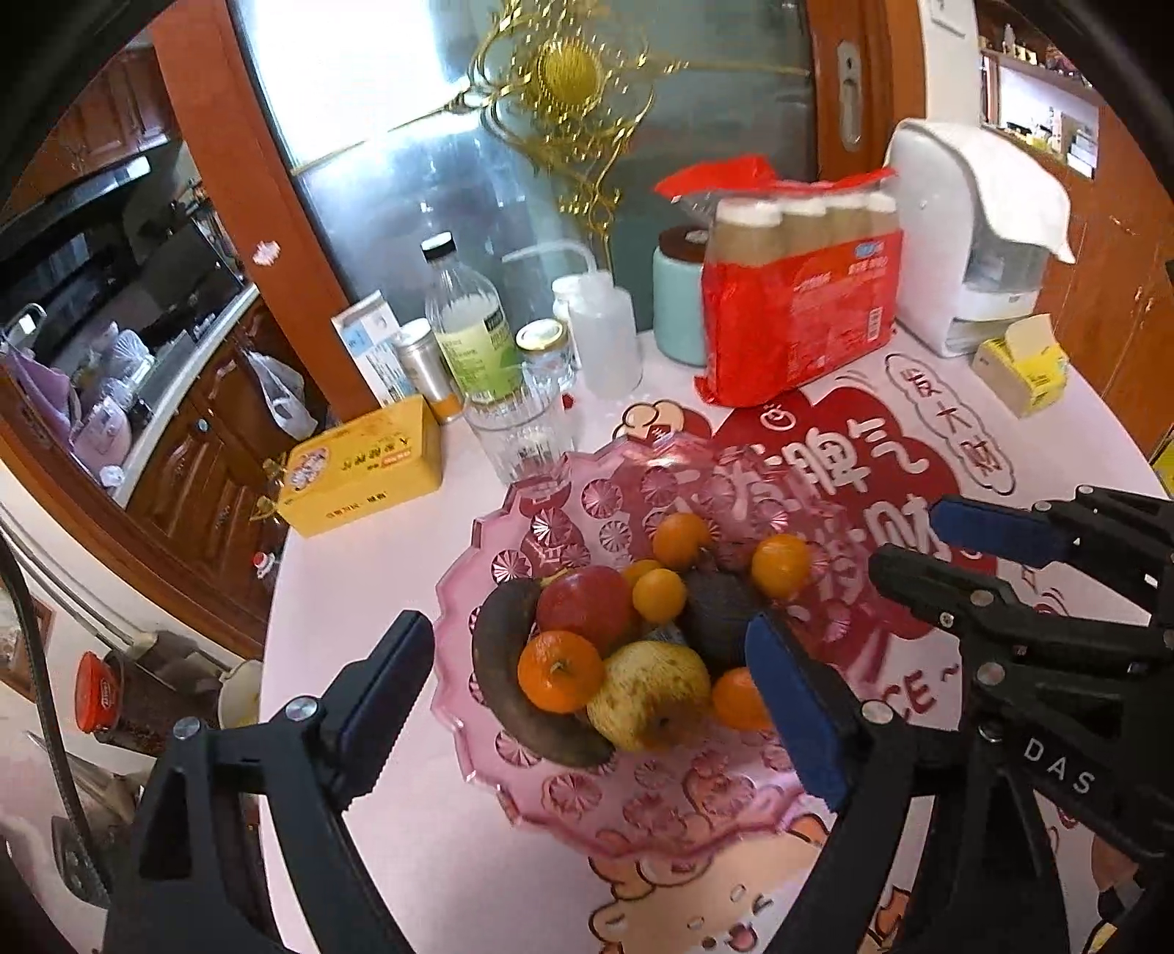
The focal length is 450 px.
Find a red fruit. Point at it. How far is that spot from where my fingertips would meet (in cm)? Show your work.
Where the fingertips would meet: at (583, 615), depth ≈ 13.1 cm
Red fruit: at (588, 601), depth ≈ 26.1 cm
Forward = object depth − fingertip depth = 26.1 − 13.1 = 13.0 cm
Right of the fingertips ≈ 0.3 cm
Down from the fingertips ≈ 2.6 cm
Distance = √(forward² + right² + down²) = √(13.0² + 0.3² + 2.6²) = 13.3 cm
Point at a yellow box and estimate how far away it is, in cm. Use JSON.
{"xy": [376, 461], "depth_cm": 40.0}
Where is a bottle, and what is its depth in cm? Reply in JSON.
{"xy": [462, 306], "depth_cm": 38.2}
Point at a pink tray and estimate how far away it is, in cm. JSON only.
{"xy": [682, 803], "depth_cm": 19.5}
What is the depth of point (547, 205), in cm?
42.5
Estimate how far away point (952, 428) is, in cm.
35.5
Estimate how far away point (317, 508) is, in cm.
40.3
